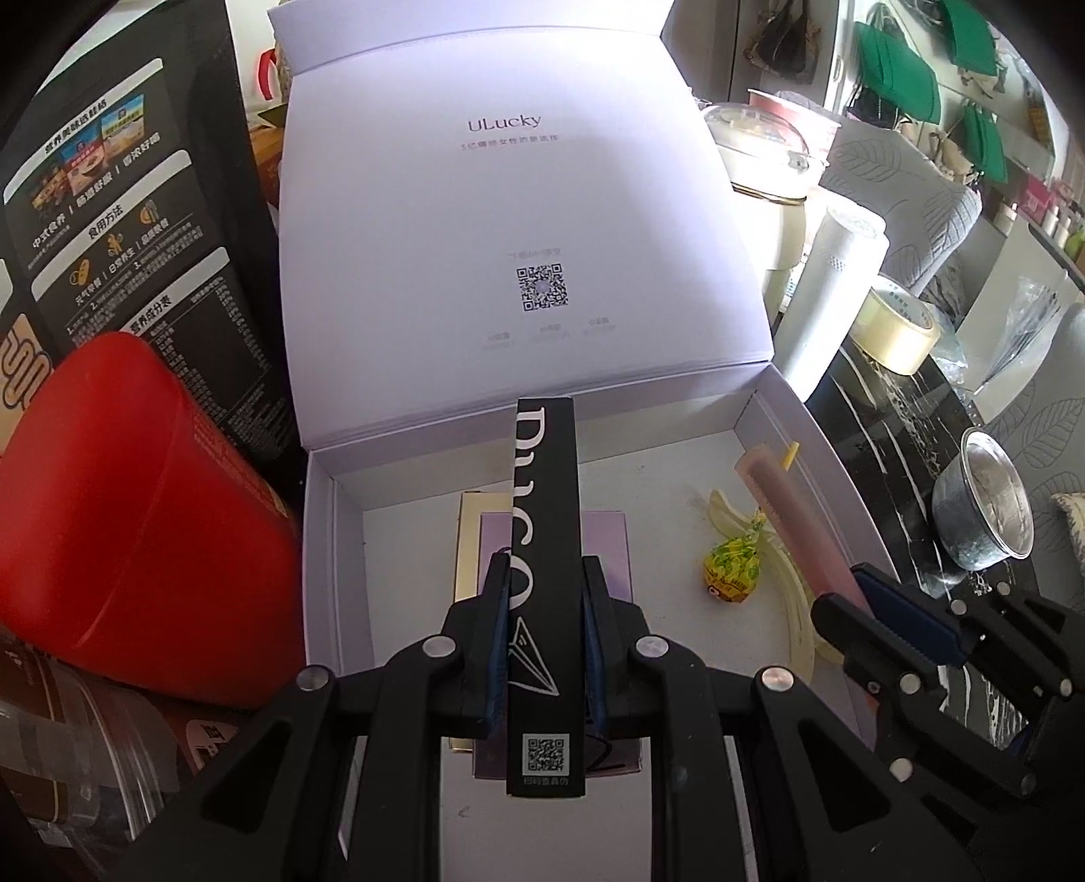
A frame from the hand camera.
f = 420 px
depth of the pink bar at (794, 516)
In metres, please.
0.13 m
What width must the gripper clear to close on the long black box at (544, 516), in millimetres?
19 mm
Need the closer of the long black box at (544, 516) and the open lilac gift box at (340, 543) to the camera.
The long black box
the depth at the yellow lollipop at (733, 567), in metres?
0.16 m
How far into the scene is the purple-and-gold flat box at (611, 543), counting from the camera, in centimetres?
14 cm
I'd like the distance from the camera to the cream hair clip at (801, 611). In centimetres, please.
15 cm
